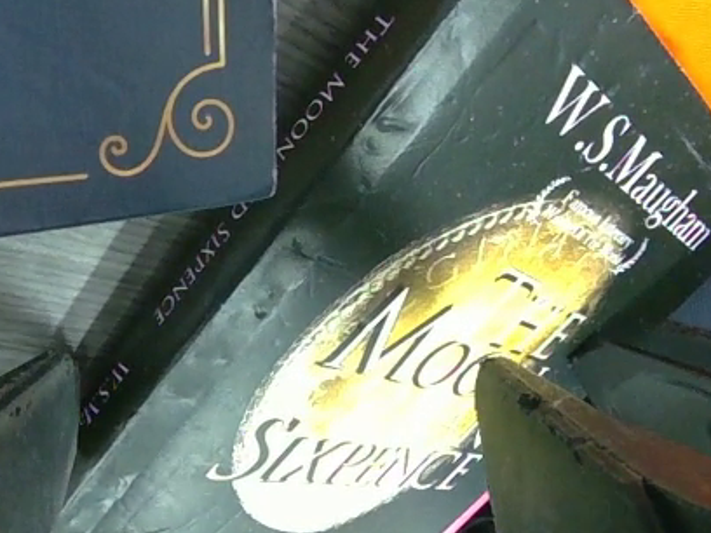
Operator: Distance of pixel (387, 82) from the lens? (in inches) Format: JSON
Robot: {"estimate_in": 4.6}
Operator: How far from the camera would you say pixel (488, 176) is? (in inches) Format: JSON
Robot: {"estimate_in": 5.4}
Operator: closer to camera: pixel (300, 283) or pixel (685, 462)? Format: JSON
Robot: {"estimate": "pixel (685, 462)"}
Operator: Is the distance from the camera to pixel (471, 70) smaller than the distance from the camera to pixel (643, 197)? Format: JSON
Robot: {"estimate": true}
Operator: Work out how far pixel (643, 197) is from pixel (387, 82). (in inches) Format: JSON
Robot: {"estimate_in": 3.1}
